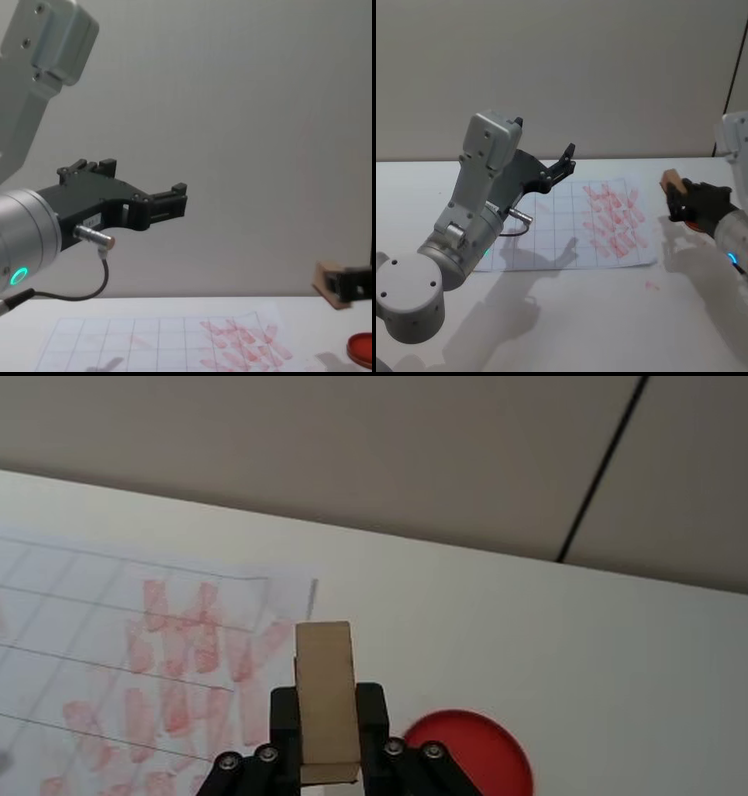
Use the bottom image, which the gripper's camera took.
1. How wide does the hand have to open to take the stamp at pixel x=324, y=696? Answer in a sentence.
In reality, the stamp at pixel x=324, y=696 is 1.7 centimeters wide.
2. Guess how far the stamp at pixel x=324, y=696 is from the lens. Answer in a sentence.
Measured from the camera, the stamp at pixel x=324, y=696 is 16.3 centimeters away.
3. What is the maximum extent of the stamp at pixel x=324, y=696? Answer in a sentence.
A ruler laid along the stamp at pixel x=324, y=696 would read about 4.7 centimeters.
